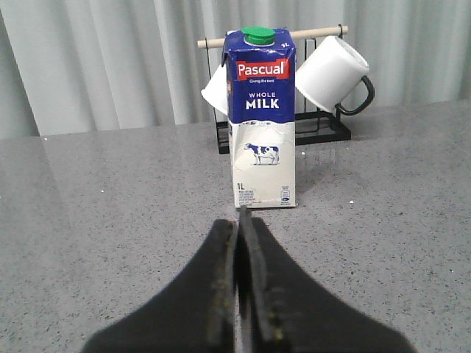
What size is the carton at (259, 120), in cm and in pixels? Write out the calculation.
True span ~ 20.6 cm
Edges: (259, 27), (259, 207)
Span in pixels = 207 - 27 = 180 px
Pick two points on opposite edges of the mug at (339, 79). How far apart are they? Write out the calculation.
True span ~ 10.3 cm
Edges: (316, 106), (360, 55)
Span in pixels = sqrt((360 - 316)**2 + (106 - 55)**2) = 67 px
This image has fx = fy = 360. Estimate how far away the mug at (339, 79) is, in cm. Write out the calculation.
Depth = focal length * true span / span in pixels = 360 * 10.3 / 67 = 55.3 cm
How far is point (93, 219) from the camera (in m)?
0.46
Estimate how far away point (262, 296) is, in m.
0.07
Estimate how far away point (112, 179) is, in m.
0.56
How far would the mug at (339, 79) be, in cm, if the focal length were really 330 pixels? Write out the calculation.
Depth = focal length * true span / span in pixels = 330 * 10.3 / 67 = 50.7 cm
